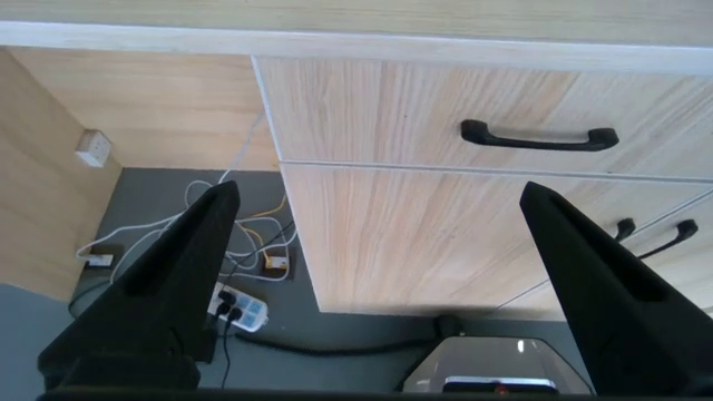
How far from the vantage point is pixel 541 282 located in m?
0.690

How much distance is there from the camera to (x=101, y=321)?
0.075 metres

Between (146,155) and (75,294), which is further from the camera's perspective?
(146,155)

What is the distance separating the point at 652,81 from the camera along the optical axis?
26.3cm

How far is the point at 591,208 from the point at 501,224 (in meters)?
0.099

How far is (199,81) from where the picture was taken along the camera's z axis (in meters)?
0.859

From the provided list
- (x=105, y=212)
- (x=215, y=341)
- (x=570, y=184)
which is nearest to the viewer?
(x=570, y=184)

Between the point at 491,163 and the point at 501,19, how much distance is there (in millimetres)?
142

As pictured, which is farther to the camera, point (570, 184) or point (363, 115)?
point (570, 184)

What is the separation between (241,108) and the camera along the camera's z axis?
93.3 centimetres

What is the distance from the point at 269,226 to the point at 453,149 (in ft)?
2.750

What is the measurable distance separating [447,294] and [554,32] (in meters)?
0.635

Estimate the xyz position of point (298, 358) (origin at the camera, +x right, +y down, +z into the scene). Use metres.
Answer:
(-0.154, 0.397, 0.965)

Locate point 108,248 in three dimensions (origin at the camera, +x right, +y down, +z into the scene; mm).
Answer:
(-704, 126, 1053)

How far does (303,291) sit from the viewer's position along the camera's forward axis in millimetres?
1033

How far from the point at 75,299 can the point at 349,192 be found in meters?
0.996

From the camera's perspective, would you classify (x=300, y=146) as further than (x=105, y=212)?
No

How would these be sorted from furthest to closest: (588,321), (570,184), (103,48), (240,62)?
1. (240,62)
2. (570,184)
3. (103,48)
4. (588,321)

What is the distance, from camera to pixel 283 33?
9.21 inches

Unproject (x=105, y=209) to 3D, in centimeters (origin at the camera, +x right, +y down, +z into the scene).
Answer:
(-74.9, 1.6, 110.4)

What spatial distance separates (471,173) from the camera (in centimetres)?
37.2

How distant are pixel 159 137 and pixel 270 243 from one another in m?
0.427

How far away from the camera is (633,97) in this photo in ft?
0.909
